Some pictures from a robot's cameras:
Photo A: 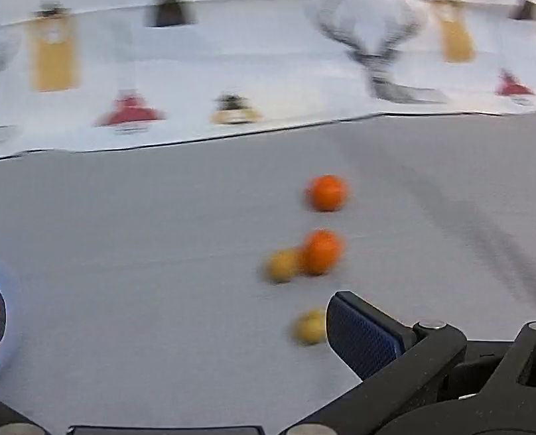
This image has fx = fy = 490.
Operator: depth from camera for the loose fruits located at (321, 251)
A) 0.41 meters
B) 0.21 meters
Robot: A
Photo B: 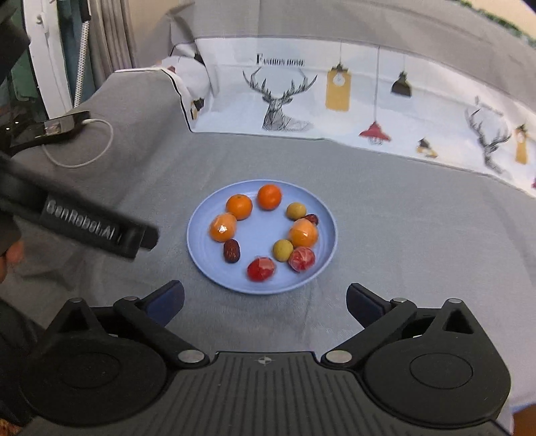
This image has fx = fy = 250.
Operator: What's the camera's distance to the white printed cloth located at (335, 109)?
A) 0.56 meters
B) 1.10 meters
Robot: A
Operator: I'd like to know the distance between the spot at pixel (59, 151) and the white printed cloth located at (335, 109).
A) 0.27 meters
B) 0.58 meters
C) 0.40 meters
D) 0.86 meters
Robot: B
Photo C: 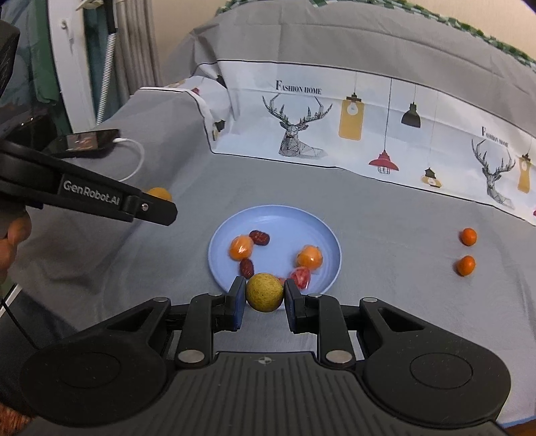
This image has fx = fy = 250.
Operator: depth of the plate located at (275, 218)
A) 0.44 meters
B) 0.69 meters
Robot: A
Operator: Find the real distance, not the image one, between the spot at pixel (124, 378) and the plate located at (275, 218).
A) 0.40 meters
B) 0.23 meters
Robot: A
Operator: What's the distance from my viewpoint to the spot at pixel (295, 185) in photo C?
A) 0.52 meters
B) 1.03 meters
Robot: A
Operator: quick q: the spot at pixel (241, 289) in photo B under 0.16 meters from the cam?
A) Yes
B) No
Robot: B
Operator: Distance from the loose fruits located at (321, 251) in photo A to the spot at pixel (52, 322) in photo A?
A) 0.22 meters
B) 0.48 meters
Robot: A
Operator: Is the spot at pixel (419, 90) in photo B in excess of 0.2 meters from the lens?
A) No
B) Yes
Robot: B
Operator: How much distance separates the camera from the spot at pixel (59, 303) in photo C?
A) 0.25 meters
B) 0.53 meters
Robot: A
